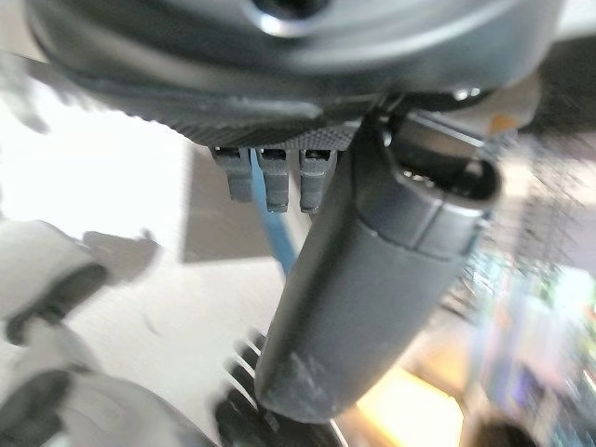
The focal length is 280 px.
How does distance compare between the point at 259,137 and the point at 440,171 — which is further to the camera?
the point at 259,137

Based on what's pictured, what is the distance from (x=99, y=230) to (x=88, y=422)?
0.480m

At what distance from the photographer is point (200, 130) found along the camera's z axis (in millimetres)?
77

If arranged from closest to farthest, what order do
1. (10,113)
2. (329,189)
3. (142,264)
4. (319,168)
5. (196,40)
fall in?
(196,40), (329,189), (319,168), (10,113), (142,264)

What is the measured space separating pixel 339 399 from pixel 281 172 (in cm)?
10.6

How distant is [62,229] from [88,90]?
26.91 inches

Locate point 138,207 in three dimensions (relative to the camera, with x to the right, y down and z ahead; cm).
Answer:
(-39.4, -6.4, 64.3)

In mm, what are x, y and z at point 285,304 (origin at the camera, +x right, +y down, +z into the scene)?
(-7, 20, 80)

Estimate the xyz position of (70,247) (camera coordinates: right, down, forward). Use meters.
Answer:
(-0.493, 0.024, 0.577)

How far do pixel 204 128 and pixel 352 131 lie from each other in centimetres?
3.8

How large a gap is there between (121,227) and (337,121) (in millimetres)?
710

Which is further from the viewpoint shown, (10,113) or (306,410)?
(10,113)

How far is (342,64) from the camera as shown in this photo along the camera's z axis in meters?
0.046

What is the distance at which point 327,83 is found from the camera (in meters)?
0.050

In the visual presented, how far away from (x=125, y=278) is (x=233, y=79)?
2.438 feet

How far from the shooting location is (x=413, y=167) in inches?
2.31

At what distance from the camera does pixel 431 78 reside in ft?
0.159

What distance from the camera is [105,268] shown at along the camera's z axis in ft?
2.046

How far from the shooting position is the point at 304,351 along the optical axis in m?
0.075

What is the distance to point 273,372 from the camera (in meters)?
0.084

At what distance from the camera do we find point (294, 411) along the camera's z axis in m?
0.088

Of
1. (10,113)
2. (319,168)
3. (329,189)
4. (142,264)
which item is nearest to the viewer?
(329,189)

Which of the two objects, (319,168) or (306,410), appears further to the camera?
(319,168)
